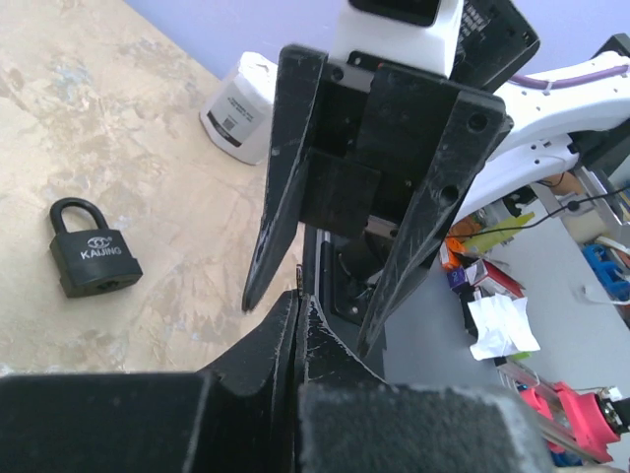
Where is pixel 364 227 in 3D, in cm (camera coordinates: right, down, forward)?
(2.5, -0.7, 22.4)

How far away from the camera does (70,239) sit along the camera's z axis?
298 millimetres

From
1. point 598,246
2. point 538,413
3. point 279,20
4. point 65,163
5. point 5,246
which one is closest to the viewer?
point 5,246

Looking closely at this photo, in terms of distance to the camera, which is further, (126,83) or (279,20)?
(279,20)

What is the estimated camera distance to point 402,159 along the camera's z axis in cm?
19.1

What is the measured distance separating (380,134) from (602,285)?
103.82 inches

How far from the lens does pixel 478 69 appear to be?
8.78 inches

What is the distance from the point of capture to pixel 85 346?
0.949 feet

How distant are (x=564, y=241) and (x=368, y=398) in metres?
2.905

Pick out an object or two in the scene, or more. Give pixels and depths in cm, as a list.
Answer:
- black padlock [94,251]: 30.4 cm
- white roll [241,107]: 49.6 cm

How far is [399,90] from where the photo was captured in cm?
17.6

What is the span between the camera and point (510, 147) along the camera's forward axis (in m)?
0.352

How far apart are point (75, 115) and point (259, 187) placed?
0.790ft

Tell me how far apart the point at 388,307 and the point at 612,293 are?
8.592ft

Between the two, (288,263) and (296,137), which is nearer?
(296,137)

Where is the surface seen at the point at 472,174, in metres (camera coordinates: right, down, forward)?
(0.066, -0.028, 0.168)

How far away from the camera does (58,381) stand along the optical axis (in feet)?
0.109

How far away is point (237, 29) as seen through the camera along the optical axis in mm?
632
